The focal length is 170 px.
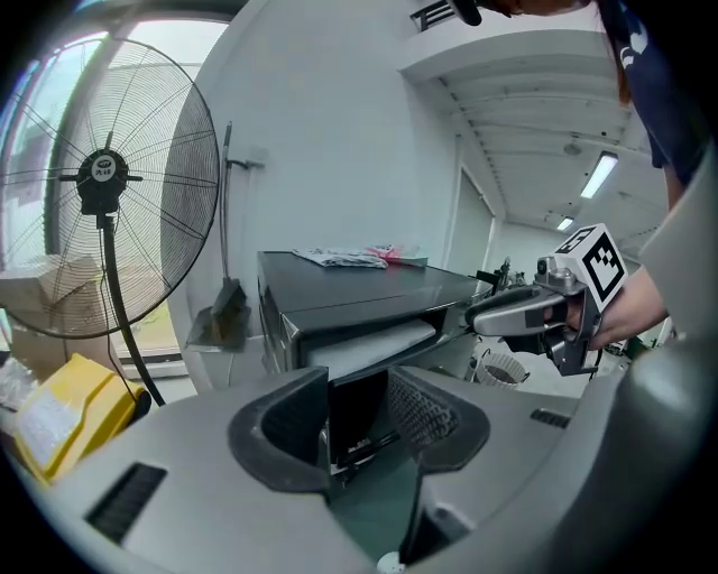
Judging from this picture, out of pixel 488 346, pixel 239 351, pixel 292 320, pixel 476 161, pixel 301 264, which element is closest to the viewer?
pixel 292 320

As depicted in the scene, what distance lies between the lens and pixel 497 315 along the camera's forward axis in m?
0.15

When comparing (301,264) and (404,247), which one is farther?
(404,247)

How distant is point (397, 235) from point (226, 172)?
1203 millimetres

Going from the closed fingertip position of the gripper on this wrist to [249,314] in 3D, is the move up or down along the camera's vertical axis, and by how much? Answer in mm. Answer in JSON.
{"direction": "down", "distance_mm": 86}

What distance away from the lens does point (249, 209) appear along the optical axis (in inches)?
25.50

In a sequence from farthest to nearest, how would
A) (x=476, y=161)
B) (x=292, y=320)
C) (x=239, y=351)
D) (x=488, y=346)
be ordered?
(x=476, y=161) > (x=488, y=346) > (x=239, y=351) > (x=292, y=320)

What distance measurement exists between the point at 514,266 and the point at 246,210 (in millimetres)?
6258

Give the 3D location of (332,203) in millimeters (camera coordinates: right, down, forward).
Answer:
(-138, -454, 905)

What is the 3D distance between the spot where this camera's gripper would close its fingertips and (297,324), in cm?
6.8

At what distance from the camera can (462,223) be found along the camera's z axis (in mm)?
2497

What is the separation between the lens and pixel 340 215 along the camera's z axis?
961mm

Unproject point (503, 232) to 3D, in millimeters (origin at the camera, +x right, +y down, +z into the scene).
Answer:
(4759, -1661, 4412)

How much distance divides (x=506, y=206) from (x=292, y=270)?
6.31 metres

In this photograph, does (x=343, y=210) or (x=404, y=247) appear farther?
(x=343, y=210)

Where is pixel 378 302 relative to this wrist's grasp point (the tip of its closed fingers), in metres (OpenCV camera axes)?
(0.019, -0.030, 0.101)

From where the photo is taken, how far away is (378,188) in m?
1.08

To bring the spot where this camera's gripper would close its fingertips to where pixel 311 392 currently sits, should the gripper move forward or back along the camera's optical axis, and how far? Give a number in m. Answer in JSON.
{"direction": "back", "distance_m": 0.019}

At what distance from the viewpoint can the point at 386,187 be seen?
1128 mm

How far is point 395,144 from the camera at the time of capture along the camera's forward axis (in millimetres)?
1060

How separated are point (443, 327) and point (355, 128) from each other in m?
1.19

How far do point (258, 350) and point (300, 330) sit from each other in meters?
0.65

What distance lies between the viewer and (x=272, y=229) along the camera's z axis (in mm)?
739

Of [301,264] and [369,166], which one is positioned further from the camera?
[369,166]

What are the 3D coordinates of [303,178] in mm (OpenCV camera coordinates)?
(-270, -530, 759)

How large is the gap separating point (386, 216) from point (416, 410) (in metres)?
1.27

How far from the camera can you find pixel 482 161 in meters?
2.20
